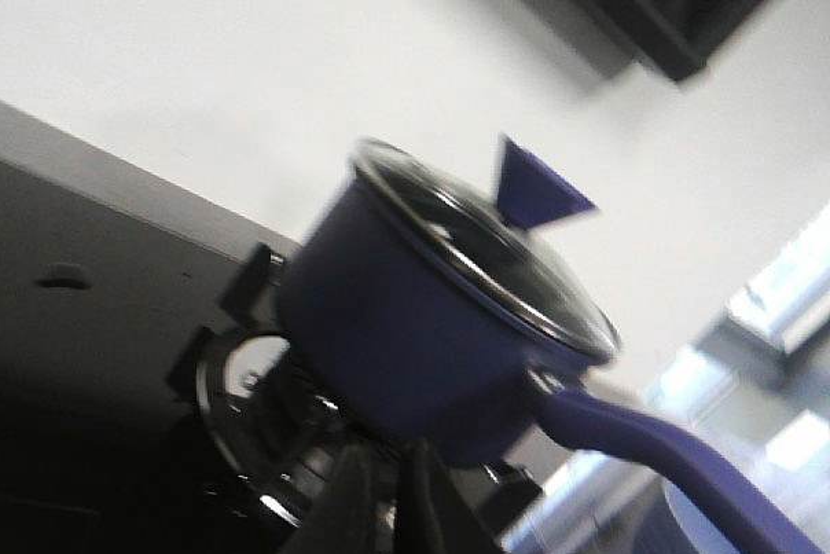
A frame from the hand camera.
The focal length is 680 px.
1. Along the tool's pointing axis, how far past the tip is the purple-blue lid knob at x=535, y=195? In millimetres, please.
225
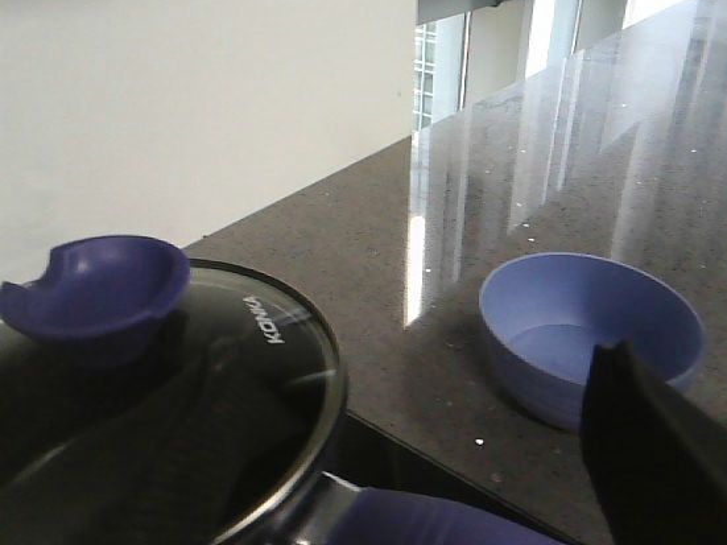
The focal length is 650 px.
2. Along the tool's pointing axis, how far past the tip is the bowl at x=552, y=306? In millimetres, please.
343
